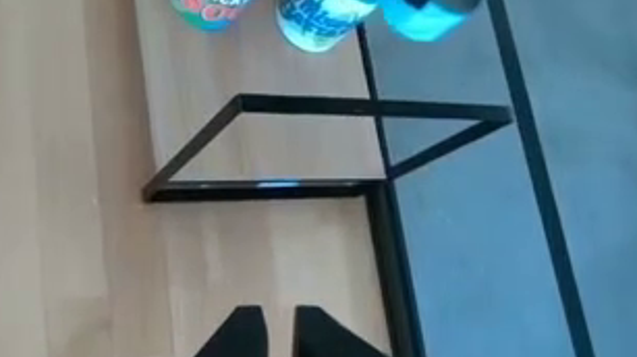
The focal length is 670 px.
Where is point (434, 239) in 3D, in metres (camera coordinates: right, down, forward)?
(0.279, 0.155, 1.742)

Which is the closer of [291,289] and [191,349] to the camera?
[191,349]

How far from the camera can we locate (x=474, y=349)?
170.3cm

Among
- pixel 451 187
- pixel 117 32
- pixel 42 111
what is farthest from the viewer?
pixel 451 187

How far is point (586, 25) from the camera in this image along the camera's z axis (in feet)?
7.810

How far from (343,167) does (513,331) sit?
1.373 m

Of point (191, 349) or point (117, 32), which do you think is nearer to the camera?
point (191, 349)

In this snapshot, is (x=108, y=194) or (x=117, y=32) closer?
(x=108, y=194)

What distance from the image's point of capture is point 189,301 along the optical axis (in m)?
0.503

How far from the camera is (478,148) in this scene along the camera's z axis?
1.927m

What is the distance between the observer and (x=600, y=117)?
2258mm

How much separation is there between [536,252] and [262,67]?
1530 millimetres

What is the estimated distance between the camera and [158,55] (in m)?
0.505

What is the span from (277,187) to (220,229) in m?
0.066

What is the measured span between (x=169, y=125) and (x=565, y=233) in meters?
1.717

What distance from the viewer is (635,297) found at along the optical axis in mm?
2074

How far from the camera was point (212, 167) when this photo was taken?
1.629 feet

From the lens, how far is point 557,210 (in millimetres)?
2018

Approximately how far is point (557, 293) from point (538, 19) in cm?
86.9

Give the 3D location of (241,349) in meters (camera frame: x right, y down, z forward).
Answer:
(-0.010, 0.022, 0.085)

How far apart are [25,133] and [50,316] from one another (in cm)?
13.8

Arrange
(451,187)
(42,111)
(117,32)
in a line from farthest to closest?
(451,187)
(117,32)
(42,111)

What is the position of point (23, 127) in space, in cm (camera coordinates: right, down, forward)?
(-21.9, -3.9, 47.6)
